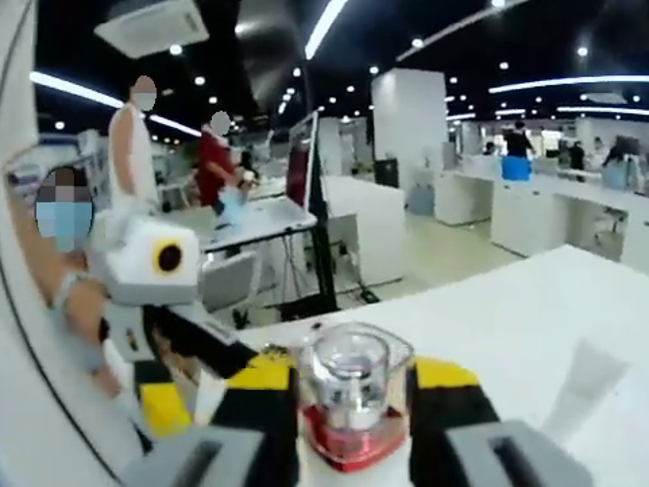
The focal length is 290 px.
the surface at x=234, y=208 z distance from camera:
0.84m
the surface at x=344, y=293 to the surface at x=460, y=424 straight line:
2.10m
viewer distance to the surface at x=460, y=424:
0.06m
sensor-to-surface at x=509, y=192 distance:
2.33m
